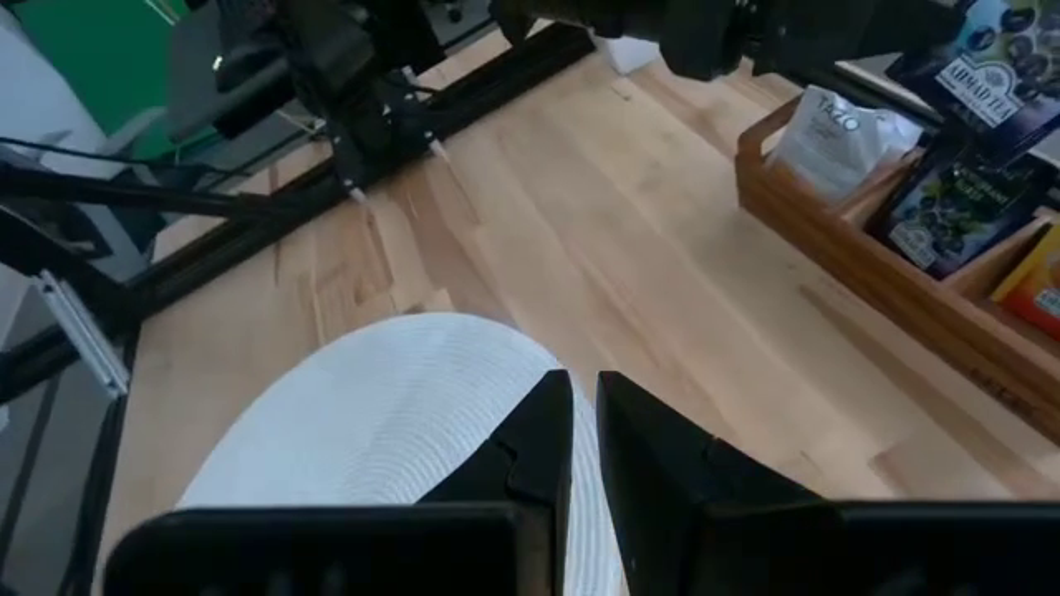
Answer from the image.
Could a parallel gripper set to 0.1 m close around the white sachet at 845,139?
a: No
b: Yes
b: Yes
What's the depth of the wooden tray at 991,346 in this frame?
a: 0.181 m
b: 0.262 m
b: 0.262 m
